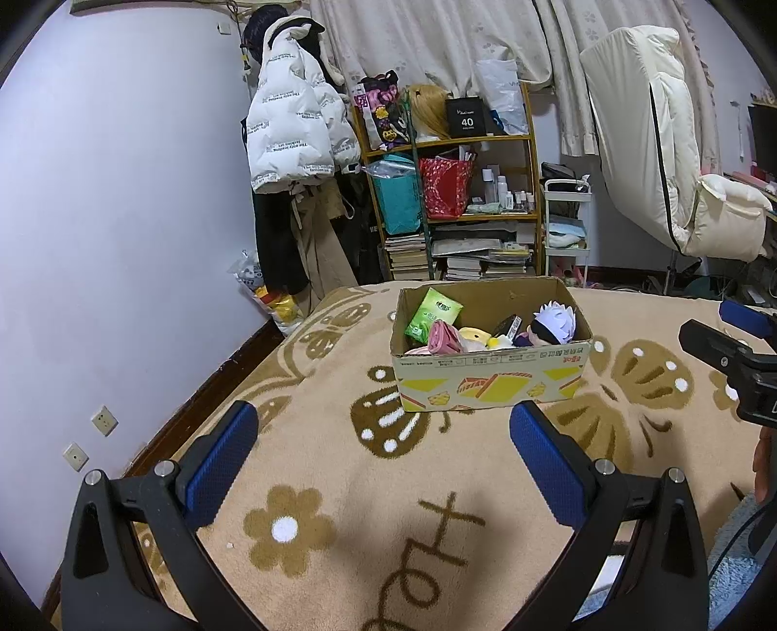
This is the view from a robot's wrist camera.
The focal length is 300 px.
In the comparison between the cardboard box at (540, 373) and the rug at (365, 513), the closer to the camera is the rug.
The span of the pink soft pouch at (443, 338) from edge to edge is 3.3 centimeters.
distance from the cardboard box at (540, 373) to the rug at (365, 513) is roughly 25.9 centimeters
